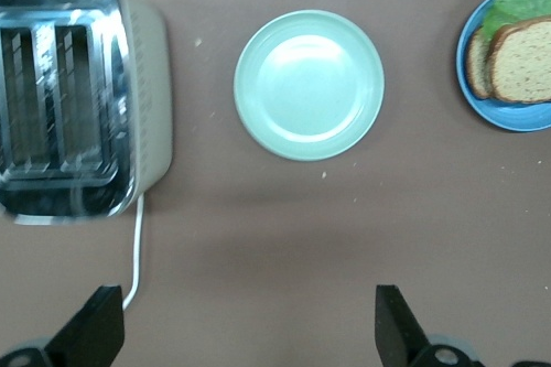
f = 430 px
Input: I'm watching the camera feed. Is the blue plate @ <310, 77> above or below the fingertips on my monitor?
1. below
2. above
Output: 2. above
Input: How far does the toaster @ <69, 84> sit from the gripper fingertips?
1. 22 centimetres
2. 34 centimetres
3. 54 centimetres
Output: 2. 34 centimetres
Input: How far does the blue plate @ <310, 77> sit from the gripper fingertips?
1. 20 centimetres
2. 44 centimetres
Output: 2. 44 centimetres
